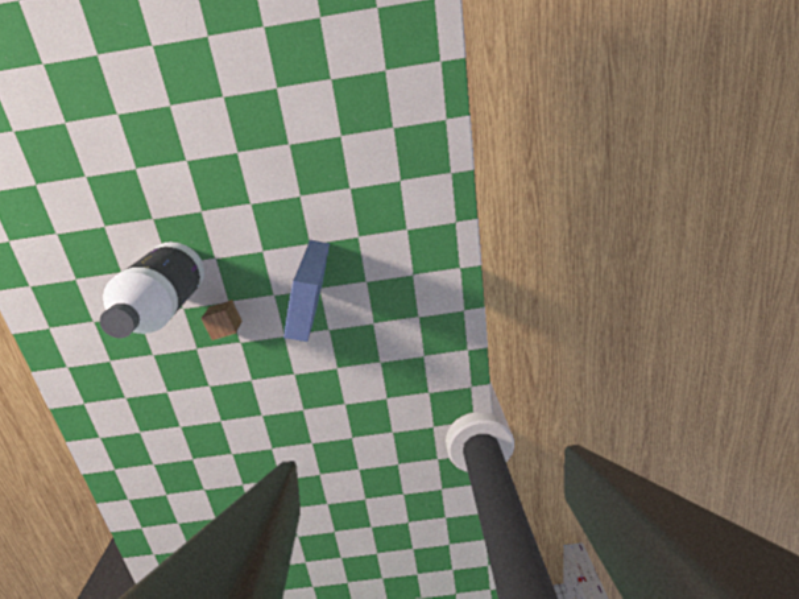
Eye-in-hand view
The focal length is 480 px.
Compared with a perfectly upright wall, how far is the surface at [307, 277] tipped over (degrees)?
1

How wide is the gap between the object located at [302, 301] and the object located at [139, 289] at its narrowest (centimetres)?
11.5

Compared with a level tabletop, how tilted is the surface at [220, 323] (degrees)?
0

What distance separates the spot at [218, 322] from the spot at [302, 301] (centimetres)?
16.8

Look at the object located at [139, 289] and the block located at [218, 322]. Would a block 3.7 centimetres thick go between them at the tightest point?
nope

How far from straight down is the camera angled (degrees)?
24

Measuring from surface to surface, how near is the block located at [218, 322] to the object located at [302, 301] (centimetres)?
8.6

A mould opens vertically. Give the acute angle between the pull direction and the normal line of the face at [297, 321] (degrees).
0

